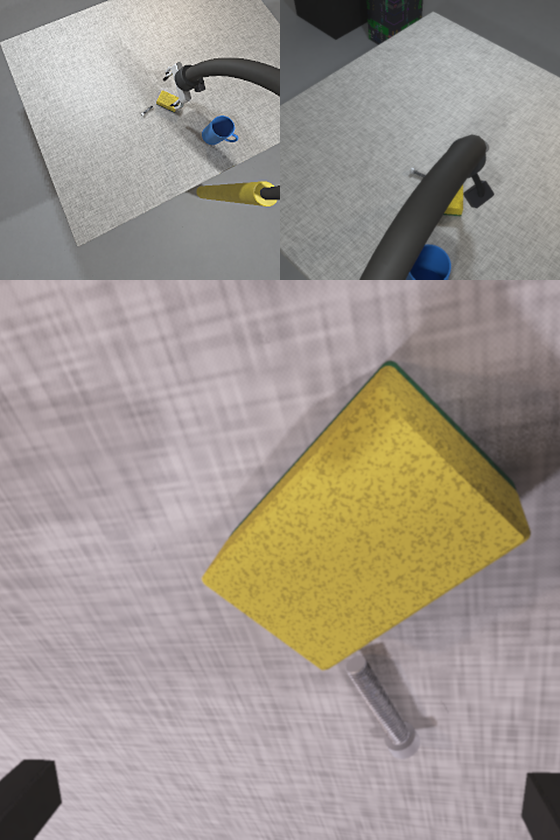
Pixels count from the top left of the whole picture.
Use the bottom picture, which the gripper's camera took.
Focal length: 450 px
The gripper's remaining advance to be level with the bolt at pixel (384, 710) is 10 cm.
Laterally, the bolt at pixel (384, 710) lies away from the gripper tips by 3 cm right.
